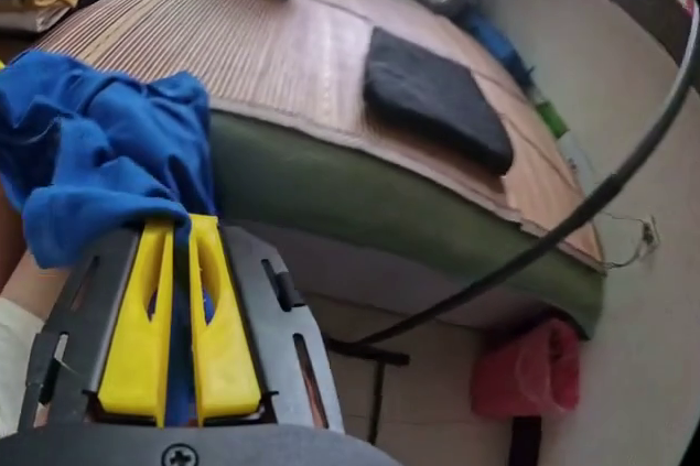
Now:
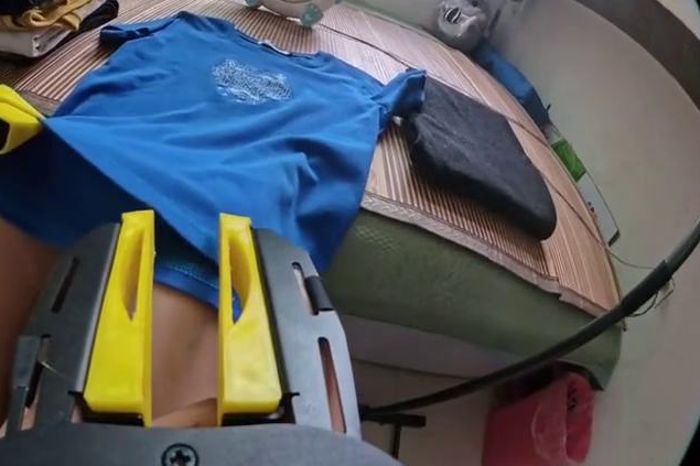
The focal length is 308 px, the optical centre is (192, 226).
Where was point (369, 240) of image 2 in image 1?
[327, 168]
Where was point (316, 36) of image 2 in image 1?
[293, 3]
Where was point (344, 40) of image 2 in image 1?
[319, 5]
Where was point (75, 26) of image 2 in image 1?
[73, 4]
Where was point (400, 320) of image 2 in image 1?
[362, 239]
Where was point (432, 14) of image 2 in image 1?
out of view
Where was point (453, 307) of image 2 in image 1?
[410, 227]
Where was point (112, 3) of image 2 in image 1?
out of view
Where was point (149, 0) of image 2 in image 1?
out of view
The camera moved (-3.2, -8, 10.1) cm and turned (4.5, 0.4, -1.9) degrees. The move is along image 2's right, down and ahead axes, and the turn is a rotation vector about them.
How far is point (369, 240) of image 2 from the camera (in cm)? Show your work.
Same point in image 1: (327, 168)
Lens distortion: too large to triangulate
Depth by eye ~ 40.4 cm
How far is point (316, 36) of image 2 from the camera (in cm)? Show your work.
Same point in image 1: (293, 3)
Lens distortion: too large to triangulate
Depth by eye ~ 81.3 cm
